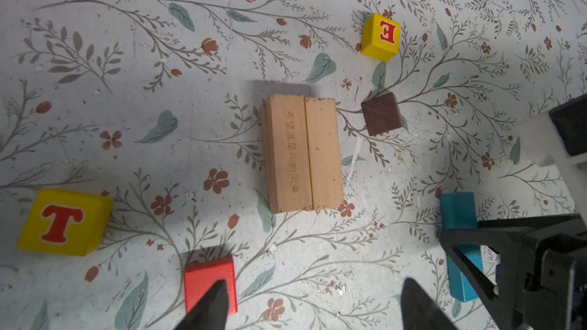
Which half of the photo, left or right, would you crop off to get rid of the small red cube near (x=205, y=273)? left
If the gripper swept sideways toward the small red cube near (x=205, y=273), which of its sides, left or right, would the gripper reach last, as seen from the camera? left
